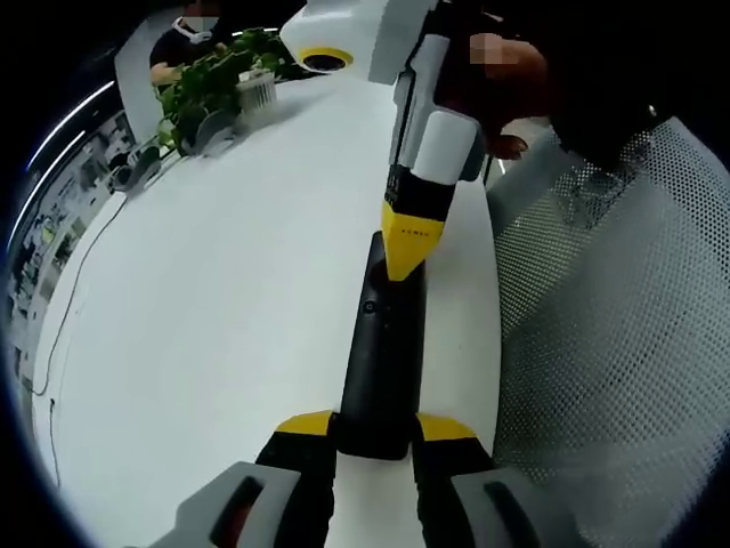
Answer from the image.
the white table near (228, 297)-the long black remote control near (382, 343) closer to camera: The long black remote control.
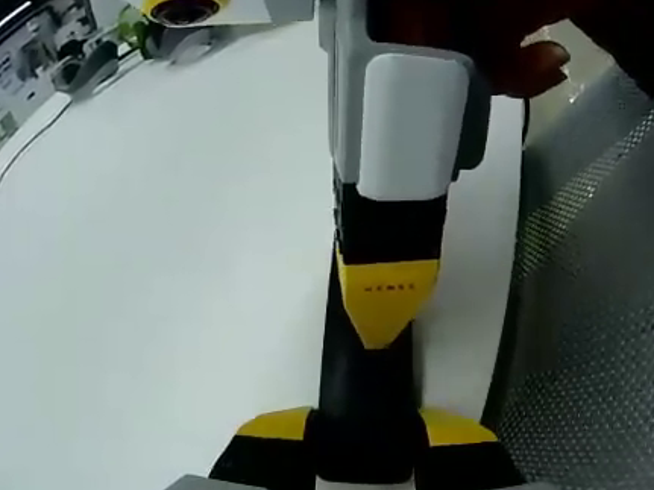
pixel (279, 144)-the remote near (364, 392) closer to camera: The remote near (364, 392).
